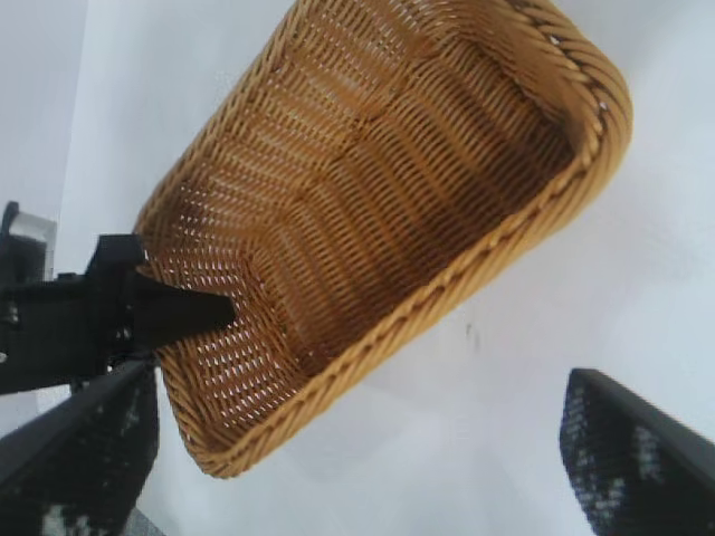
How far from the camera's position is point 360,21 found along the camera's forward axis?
30.8cm

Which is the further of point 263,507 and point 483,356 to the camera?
point 263,507

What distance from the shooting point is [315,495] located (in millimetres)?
375

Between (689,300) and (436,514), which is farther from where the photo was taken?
(436,514)

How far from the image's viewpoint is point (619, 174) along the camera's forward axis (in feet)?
0.86

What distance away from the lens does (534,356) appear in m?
0.28

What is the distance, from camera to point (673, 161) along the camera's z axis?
9.88 inches

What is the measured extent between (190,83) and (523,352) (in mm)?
360

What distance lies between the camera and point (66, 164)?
0.64m

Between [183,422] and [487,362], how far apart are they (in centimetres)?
16.7

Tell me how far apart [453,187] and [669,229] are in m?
0.11

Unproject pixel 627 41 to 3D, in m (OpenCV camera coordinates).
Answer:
(0.125, -0.102, 0.267)

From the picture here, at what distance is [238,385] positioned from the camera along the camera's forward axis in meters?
0.34

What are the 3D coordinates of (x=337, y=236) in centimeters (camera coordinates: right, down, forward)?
(-1.4, -1.5, 36.1)

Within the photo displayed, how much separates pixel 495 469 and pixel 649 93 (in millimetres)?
197

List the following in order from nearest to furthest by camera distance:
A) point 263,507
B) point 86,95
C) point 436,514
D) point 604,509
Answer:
point 604,509 → point 436,514 → point 263,507 → point 86,95

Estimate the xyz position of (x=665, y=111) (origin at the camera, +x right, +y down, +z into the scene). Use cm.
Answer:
(13.6, -6.6, 25.5)

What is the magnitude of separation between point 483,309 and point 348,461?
0.14 metres

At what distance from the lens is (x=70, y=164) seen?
62.3 centimetres

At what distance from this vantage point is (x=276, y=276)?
38.4 cm

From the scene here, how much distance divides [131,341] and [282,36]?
17.7 centimetres

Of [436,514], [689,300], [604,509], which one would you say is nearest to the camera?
[604,509]

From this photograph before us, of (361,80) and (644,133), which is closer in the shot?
(644,133)
